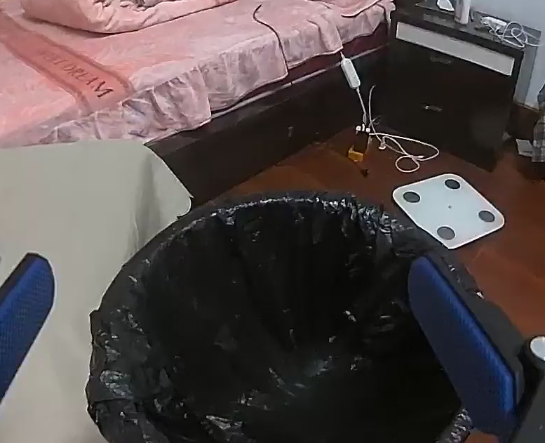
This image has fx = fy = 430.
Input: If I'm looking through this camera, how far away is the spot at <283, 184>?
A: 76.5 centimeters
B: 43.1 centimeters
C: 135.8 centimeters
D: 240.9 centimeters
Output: C
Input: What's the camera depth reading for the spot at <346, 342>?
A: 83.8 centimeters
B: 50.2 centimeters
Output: B
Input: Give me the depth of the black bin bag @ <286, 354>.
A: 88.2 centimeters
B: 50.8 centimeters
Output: B
